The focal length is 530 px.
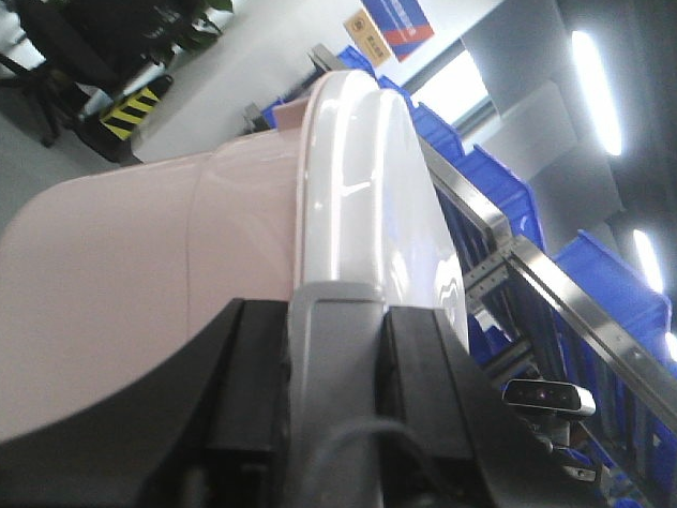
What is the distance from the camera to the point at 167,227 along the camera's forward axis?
0.508ft

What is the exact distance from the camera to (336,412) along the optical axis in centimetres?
10.0

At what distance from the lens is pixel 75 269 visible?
167mm

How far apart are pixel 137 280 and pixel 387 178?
78 millimetres

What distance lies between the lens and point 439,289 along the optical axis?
8.68 inches

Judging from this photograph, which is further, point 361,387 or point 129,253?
point 129,253

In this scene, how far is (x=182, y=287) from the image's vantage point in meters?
0.147

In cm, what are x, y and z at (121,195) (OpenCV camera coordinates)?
(-7.4, -2.0, 18.0)

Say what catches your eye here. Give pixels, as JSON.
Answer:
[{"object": "metal rack", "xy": [552, 286]}]

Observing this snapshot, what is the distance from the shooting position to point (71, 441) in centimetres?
6.5

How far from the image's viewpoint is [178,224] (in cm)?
15.4

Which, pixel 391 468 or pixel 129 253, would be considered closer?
pixel 391 468

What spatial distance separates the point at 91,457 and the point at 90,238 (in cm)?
12.3

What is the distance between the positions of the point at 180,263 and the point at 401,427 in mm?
90

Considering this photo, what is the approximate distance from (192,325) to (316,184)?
0.177ft

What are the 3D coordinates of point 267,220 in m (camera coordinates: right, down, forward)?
(-0.019, -0.009, 0.138)

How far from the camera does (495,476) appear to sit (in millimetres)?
68

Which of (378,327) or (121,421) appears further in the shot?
(378,327)
